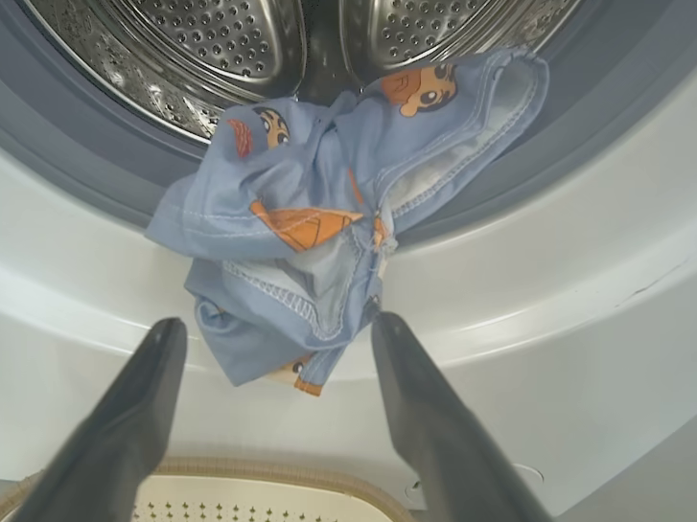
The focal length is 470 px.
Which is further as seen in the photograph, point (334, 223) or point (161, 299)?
point (161, 299)

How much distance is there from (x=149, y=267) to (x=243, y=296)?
0.082m

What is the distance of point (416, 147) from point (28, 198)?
17.6cm

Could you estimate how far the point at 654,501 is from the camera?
1.693ft

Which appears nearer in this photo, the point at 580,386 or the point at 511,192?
the point at 511,192

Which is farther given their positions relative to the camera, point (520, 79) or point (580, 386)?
point (580, 386)

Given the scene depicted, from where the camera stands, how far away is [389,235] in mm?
206

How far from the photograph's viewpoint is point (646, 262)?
24.7cm

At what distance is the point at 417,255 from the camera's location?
0.250 meters

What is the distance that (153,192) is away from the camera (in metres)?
0.219

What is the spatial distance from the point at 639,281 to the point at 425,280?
10.3 centimetres

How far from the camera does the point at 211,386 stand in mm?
286

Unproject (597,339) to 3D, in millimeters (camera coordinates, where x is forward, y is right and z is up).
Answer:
(277, 136, -43)

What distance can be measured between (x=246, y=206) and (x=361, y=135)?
0.078 m

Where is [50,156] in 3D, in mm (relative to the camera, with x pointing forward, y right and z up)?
(186, -127, 44)

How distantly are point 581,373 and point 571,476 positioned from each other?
0.186 metres

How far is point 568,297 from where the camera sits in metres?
0.263

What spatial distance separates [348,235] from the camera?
201 millimetres

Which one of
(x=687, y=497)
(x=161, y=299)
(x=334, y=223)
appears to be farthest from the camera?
(x=687, y=497)

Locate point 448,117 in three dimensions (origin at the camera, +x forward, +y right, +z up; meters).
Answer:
(0.212, 0.043, 0.063)

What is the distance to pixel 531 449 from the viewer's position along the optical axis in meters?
0.385

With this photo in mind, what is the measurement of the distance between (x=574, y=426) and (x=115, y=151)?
0.353 meters

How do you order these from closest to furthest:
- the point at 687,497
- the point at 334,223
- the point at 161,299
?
the point at 334,223
the point at 161,299
the point at 687,497
